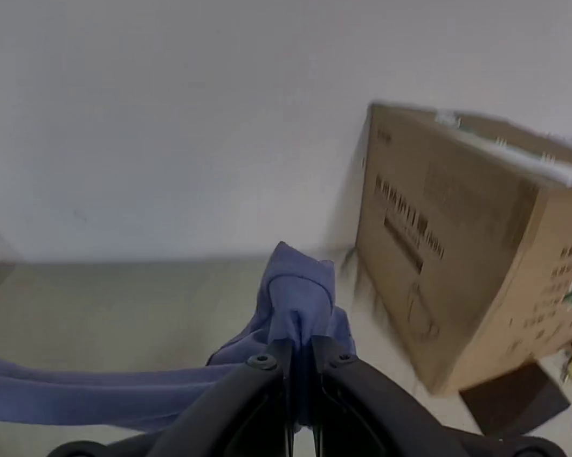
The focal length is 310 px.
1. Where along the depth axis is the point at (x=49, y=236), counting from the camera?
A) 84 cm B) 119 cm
A)
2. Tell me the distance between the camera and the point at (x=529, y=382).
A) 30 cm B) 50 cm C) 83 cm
B)
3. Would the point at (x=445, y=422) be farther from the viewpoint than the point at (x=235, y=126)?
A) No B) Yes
A)
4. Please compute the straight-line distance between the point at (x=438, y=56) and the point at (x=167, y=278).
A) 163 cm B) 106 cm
B)
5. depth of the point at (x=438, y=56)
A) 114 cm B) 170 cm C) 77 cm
C)
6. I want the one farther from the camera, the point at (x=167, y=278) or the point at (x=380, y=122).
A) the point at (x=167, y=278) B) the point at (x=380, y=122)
A)
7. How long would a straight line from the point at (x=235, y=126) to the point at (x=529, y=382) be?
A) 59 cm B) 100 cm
B)
